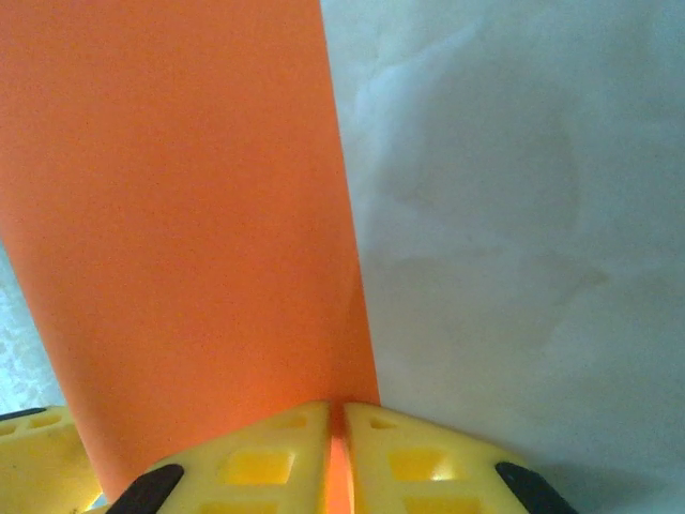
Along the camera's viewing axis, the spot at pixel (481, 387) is 3 inches out.
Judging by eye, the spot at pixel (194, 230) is 4 inches from the camera.
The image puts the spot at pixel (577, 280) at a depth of 2 inches.
